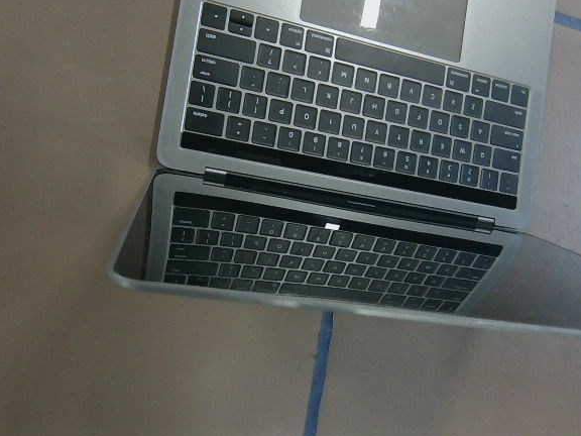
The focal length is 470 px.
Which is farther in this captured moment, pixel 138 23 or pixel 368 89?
pixel 368 89

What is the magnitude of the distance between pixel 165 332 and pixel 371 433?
0.179 meters

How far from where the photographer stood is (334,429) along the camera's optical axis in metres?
0.358

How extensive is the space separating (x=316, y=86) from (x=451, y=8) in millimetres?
134

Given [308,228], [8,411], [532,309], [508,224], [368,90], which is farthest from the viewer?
[508,224]

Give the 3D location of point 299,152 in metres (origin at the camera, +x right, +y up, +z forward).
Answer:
(0.006, 0.048, 0.346)

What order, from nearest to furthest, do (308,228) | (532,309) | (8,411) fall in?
(532,309)
(308,228)
(8,411)

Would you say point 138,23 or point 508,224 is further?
point 508,224

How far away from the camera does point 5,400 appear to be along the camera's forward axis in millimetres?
301

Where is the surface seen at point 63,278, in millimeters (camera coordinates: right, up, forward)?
(-151, -40, 311)

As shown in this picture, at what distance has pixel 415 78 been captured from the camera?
37.0cm

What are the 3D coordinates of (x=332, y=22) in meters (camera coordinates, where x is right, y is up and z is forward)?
(0.031, 0.146, 0.354)

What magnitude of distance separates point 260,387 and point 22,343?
0.164m

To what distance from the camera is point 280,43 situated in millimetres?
343

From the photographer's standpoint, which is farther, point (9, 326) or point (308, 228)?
point (9, 326)

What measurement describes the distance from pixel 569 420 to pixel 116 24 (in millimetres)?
491

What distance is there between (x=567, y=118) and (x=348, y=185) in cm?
22.1

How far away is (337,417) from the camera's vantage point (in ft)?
1.176

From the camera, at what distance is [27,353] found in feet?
0.999

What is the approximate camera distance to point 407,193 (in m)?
0.366

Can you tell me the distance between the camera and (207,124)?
32.9cm

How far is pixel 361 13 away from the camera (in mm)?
360

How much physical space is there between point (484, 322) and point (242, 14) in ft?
0.897
